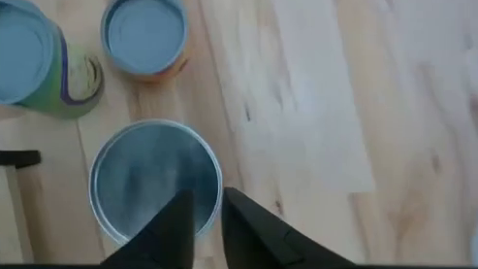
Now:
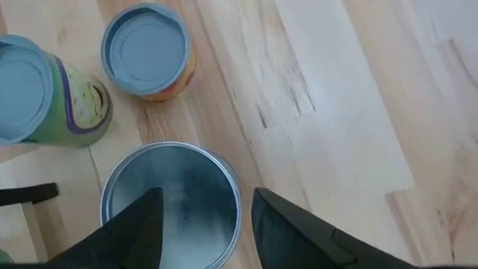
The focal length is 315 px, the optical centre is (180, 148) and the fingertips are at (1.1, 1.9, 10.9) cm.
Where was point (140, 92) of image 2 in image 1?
[134, 72]
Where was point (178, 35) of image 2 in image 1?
[178, 21]
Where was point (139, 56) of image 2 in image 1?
[137, 37]
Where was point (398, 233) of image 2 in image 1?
[356, 231]
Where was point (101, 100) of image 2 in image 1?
[94, 74]
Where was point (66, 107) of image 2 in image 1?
[62, 76]
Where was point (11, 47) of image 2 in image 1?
[13, 8]
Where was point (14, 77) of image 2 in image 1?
[12, 39]
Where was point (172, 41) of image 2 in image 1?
[171, 26]
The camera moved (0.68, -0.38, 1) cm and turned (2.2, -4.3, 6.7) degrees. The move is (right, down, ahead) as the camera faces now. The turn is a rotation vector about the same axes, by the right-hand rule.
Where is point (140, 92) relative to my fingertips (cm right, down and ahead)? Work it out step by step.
Same point in image 1: (134, 72)
Lens distortion: small, but the shift is too small to rely on once the turn is undone
Estimated depth: about 22.2 cm
Right of the camera = (x - centre x) * depth / focal length = (140 - 180) * 22.2 / 315 = -2.8 cm
Down from the camera = (y - centre y) * depth / focal length = (92 - 148) * 22.2 / 315 = -3.9 cm
From the fingertips = (right, down, depth) - fingertips = (-2.8, -3.9, 22.2) - (1.1, 1.9, 10.9) = (-3.9, -5.8, 11.3) cm
Between the fingers? no
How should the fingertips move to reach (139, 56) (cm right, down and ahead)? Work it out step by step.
Same point in image 1: (137, 37)
Lens distortion: small
With the camera's turn undone = (137, 37) rotated by (-2.2, 4.3, -6.7) degrees = (150, 56)
Disparity in x = 150 - 139 = 11 px
Pixels from centre = 150 - 180 = -30 px
Depth = (focal length * move right - pixels from centre * move ahead) / disparity = (315 * 0.68 - (-30) * 1) / 11 = (214.2 - (-30)) / 11 = 244.2 / 11 = 22.2 cm
Right of the camera = (x - centre x) * depth / focal length = (139 - 180) * 22.2 / 315 = -2.9 cm
Down from the camera = (y - centre y) * depth / focal length = (56 - 148) * 22.2 / 315 = -6.5 cm
From the fingertips = (right, down, depth) - fingertips = (-2.9, -6.5, 22.2) - (1.1, 1.9, 10.9) = (-4.0, -8.4, 11.3) cm
Between the fingers? no
